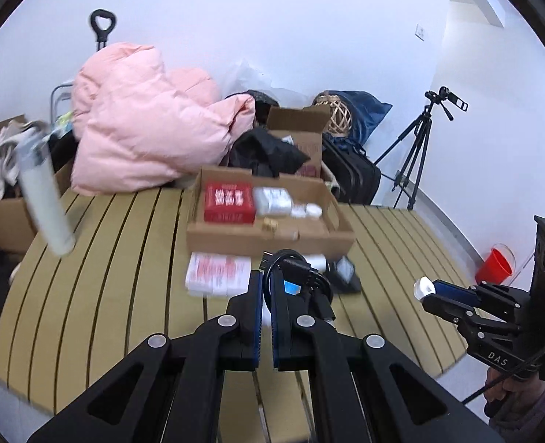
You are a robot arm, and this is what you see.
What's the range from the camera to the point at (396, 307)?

Roughly 374 mm from the viewpoint.

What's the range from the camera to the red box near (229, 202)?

Roughly 451 mm from the viewpoint.

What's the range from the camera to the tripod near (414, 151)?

Roughly 941 mm from the viewpoint.

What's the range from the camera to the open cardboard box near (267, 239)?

Roughly 363 mm from the viewpoint.

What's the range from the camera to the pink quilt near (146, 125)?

Roughly 374 mm from the viewpoint.

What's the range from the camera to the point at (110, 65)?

Roughly 380 mm from the viewpoint.

